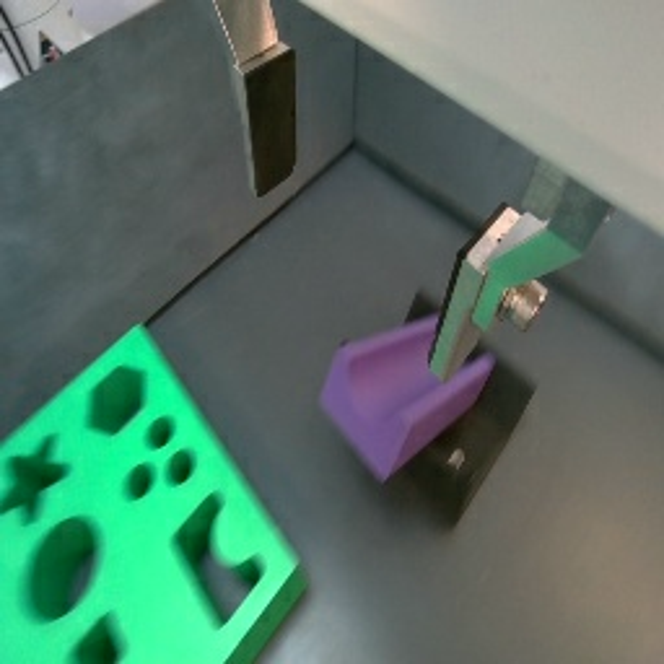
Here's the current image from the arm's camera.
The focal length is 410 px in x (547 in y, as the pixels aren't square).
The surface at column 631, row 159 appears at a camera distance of 5.8 cm.
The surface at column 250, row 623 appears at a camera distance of 25.6 cm.
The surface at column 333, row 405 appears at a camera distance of 26.2 cm.
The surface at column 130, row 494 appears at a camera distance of 30.9 cm.
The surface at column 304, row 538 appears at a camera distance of 32.5 cm.
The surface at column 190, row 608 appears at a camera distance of 26.3 cm.
